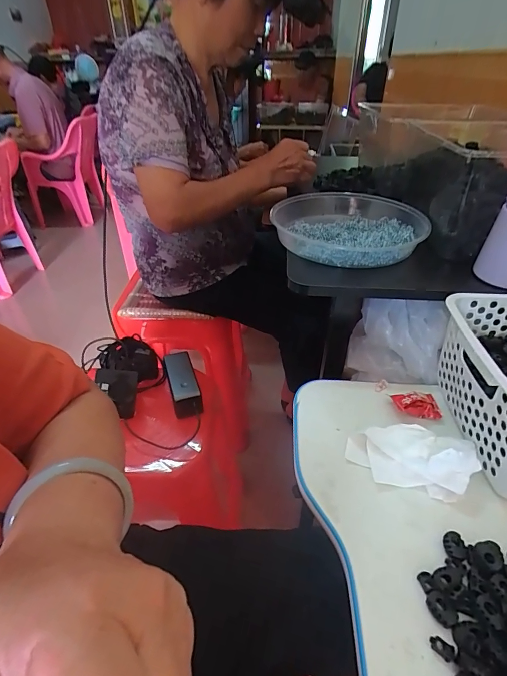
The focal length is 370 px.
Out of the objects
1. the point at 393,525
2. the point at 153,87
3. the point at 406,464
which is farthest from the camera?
the point at 153,87

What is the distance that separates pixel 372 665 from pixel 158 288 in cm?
77.5

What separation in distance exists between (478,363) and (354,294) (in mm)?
188

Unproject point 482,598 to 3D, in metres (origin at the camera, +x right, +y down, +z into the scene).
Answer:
(0.168, 0.192, 0.272)

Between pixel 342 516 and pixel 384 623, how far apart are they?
0.272 feet

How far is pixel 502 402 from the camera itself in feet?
1.073

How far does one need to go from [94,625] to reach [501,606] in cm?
29.5

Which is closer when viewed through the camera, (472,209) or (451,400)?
(451,400)

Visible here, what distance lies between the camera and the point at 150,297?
0.996 metres

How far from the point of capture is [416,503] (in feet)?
1.129

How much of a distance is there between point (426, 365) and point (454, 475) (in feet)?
0.576

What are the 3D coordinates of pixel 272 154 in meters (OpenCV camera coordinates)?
(0.038, -0.356, 0.718)

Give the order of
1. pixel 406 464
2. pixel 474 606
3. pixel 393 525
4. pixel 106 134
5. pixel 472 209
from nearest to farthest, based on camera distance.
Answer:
pixel 474 606 → pixel 393 525 → pixel 406 464 → pixel 472 209 → pixel 106 134

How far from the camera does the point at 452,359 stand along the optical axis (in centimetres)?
42.3

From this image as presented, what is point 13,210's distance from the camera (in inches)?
94.32

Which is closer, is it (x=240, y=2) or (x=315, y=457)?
(x=315, y=457)

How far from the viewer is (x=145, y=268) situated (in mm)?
870

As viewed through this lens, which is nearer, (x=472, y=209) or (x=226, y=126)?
(x=472, y=209)

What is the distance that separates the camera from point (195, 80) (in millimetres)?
786

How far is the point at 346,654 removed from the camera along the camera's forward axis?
40.3cm

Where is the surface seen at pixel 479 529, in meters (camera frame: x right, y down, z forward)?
(0.198, 0.167, 0.322)

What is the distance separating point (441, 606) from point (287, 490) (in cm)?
91.7

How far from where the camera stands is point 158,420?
69.3 cm
